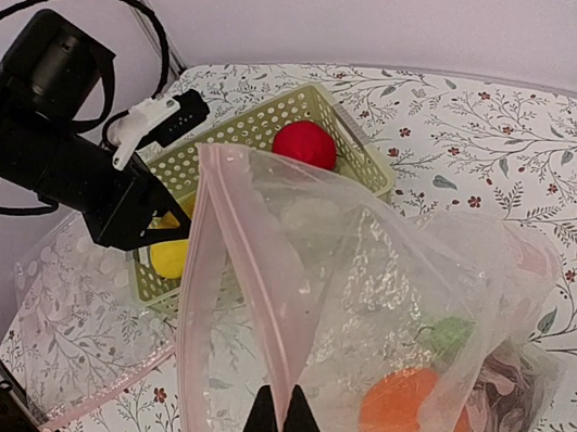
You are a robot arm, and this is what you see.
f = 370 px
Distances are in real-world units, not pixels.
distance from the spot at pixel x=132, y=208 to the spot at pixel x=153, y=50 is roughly 24.4 inches
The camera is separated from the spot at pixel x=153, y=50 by 29.0 inches.
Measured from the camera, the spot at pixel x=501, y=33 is 17.4 inches away.
